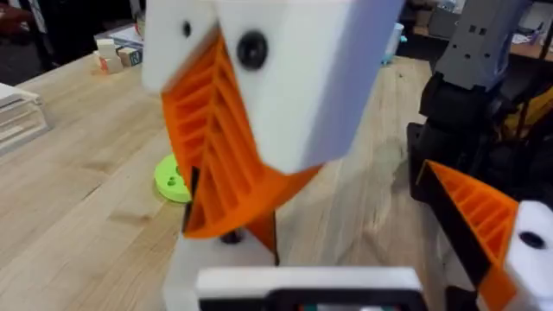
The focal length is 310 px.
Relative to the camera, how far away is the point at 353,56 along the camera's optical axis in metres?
0.09

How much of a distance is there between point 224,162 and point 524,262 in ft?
0.42

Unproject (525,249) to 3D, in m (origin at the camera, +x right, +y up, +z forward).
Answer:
(0.106, -0.038, 0.132)

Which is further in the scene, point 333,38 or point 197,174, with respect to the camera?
point 197,174

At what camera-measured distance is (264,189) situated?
10.8 centimetres

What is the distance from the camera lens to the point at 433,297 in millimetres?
307

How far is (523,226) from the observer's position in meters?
0.14

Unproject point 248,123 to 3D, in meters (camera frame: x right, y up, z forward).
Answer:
(-0.009, 0.012, 0.108)

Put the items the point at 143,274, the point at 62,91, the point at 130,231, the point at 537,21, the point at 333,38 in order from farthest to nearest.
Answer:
the point at 537,21, the point at 62,91, the point at 130,231, the point at 143,274, the point at 333,38

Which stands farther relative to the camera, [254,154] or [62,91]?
[62,91]

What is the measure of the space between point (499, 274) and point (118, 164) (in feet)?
1.39

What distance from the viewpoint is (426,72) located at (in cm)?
79.0

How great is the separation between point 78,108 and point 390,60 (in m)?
0.71

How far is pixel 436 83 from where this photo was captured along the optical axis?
39.5cm

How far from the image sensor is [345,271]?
0.09m

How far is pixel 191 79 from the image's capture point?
0.13m

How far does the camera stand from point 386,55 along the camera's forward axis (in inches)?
30.86

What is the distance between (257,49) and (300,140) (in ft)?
0.10

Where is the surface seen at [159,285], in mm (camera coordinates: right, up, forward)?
(-107, -119, 295)

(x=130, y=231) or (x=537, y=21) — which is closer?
(x=130, y=231)

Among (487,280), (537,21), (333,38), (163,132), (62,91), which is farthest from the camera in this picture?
(537,21)

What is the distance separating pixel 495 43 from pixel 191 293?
0.40 meters

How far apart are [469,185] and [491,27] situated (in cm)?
25.4
